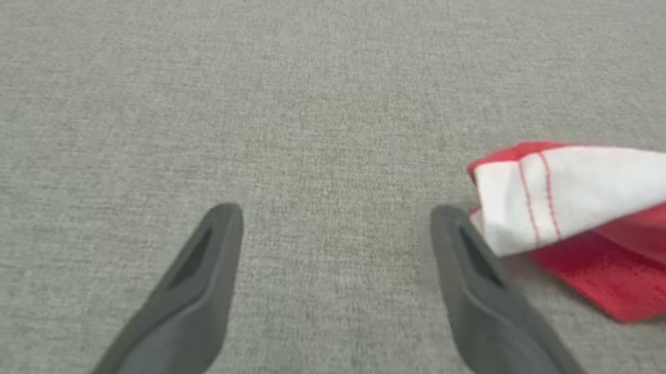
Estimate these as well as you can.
For the point at (0,142) versus the point at (615,197), the deeper object is the point at (0,142).
For the point at (572,59) versus the point at (462,135), the deeper object is the point at (572,59).
For the point at (242,134) versus the point at (664,53), the deeper object is the point at (664,53).
The estimated depth of the point at (430,8) from the camera is 264 mm.
As the crow flies, the point at (462,135) to the point at (242,134) is 81 mm.
The distance of the point at (0,142) from the point at (430,8) is about 205 mm.
